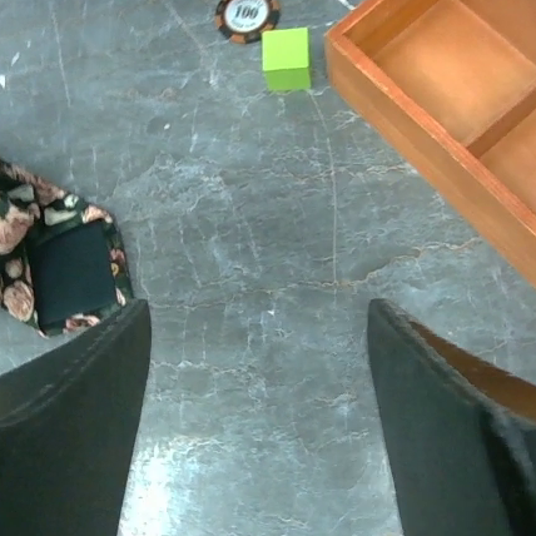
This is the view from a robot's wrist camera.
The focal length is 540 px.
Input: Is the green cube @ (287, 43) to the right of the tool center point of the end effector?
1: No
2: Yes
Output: 2
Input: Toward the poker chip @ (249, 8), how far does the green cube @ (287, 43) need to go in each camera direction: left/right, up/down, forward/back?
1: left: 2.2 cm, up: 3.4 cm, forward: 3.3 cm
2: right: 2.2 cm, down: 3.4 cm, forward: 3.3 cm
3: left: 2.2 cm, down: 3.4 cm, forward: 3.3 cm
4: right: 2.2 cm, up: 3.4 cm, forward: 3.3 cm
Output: 1
